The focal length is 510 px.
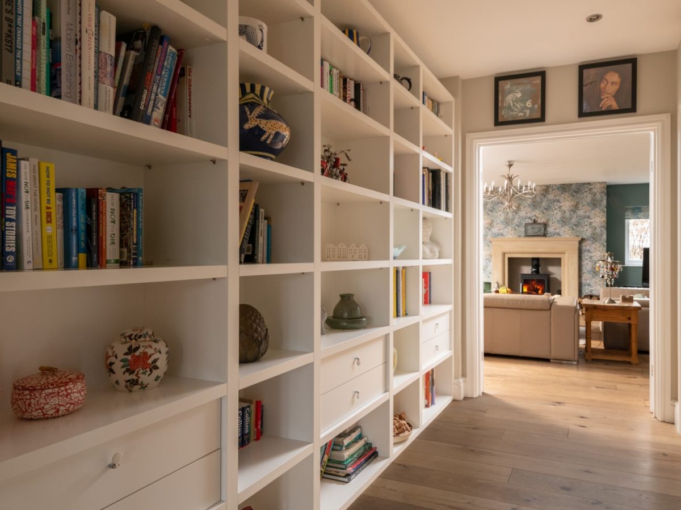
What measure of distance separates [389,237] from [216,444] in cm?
142

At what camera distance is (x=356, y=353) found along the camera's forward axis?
2379 mm

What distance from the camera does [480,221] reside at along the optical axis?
4080 millimetres

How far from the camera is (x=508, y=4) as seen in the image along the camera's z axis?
9.02 feet

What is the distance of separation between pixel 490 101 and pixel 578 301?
2998mm

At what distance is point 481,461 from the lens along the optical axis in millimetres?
2695

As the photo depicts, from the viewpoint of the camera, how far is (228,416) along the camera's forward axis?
1.56 meters

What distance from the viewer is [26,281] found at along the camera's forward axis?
1.05m

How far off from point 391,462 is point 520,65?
112 inches

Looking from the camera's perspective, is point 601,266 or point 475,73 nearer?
point 475,73

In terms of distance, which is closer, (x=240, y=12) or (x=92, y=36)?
(x=92, y=36)

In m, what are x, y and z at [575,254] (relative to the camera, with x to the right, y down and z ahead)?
(4.36, -0.02, 9.25)

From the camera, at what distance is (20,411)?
1.20m

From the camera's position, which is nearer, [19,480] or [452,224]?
[19,480]

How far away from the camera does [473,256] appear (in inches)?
155

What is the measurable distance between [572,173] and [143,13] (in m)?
8.12

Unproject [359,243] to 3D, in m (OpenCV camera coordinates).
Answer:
(0.10, -0.06, 2.73)

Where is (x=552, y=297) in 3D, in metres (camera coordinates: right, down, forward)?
(2.25, 0.45, 5.31)

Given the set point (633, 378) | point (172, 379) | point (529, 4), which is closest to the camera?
point (172, 379)

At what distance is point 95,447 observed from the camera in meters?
1.21

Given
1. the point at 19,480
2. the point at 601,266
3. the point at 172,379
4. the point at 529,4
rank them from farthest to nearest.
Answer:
the point at 601,266, the point at 529,4, the point at 172,379, the point at 19,480

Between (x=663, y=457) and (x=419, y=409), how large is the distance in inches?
53.6

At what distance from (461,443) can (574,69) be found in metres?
2.72
